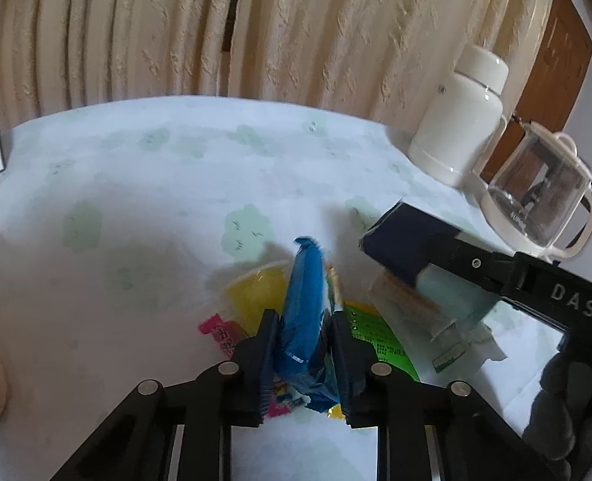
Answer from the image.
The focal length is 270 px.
Say whether pixel [180, 297] sits closer to the lens than pixel [411, 447] does. -> no
Is pixel [270, 469] nearer the camera than pixel [126, 208], or is it the reverse? -> Comparing how far pixel [270, 469] and pixel [126, 208] are from the camera, the nearer is pixel [270, 469].
Looking at this photo, what's the depth of pixel [217, 378], in centimeters? -> Looking through the camera, pixel [217, 378] is about 7.1 centimeters away.
Figure out whether pixel [190, 332] or pixel [284, 427] is nearer the camera. -> Depth-wise, of pixel [284, 427] and pixel [190, 332], the nearer is pixel [284, 427].
